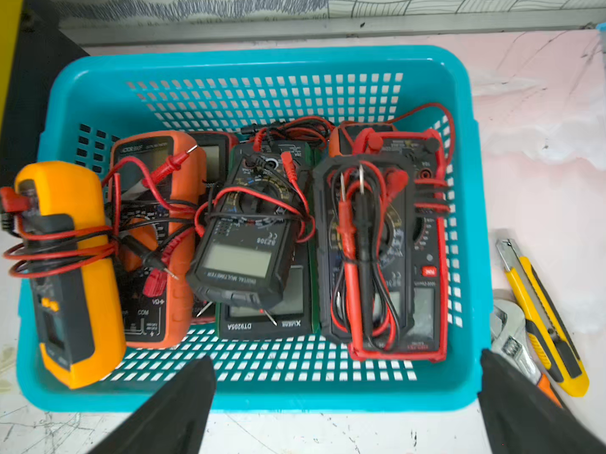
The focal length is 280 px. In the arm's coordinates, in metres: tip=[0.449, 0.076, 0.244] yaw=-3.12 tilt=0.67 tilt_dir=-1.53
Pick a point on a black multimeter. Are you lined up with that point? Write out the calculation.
Black multimeter: pixel (242, 260)
Going straight down, the gripper lands at: (345, 326)
Offset right in the image ≈ -0.072 m
Offset up in the image ≈ 0.039 m
Image right, in the arm's axes = (cos(yaw), sin(yaw)) = (cos(-3.12), sin(-3.12)) = (-1.000, -0.022)
Image up, in the arm's axes = (-sin(yaw), cos(yaw)) = (0.022, -1.000)
Move = offset right × image right + offset up × image up = -0.072 × (-1.000, -0.022) + 0.039 × (0.022, -1.000) = (0.073, -0.037) m
Target = tip + move = (0.449, 0.076) + (0.073, -0.037) = (0.522, 0.039) m
Length of the move = √(0.073² + (-0.037)²) = 0.082 m
Lined up (within 0.02 m)? 0.082 ≥ 0.02, so no
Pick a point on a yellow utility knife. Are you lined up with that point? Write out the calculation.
Yellow utility knife: pixel (550, 339)
Going straight down, the gripper lands at: (345, 326)
Offset right in the image ≈ 0.207 m
Offset up in the image ≈ -0.026 m
Image right, in the arm's axes = (cos(yaw), sin(yaw)) = (cos(-3.12), sin(-3.12)) = (-1.000, -0.022)
Image up, in the arm's axes = (-sin(yaw), cos(yaw)) = (0.022, -1.000)
Move = offset right × image right + offset up × image up = 0.207 × (-1.000, -0.022) + (-0.026) × (0.022, -1.000) = (-0.208, 0.021) m
Target = tip + move = (0.449, 0.076) + (-0.208, 0.021) = (0.241, 0.097) m
Length of the move = √((-0.208)² + 0.021²) = 0.209 m
Lined up (within 0.02 m)? 0.209 ≥ 0.02, so no
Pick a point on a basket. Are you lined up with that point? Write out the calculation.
Basket: pixel (115, 97)
Going straight down, the gripper lands at: (345, 326)
Offset right in the image ≈ -0.215 m
Offset up in the image ≈ 0.178 m
Image right, in the arm's axes = (cos(yaw), sin(yaw)) = (cos(-3.12), sin(-3.12)) = (-1.000, -0.022)
Image up, in the arm's axes = (-sin(yaw), cos(yaw)) = (0.022, -1.000)
Move = offset right × image right + offset up × image up = -0.215 × (-1.000, -0.022) + 0.178 × (0.022, -1.000) = (0.219, -0.173) m
Target = tip + move = (0.449, 0.076) + (0.219, -0.173) = (0.668, -0.097) m
Length of the move = √(0.219² + (-0.173)²) = 0.279 m
Lined up (within 0.02 m)? 0.279 ≥ 0.02, so no
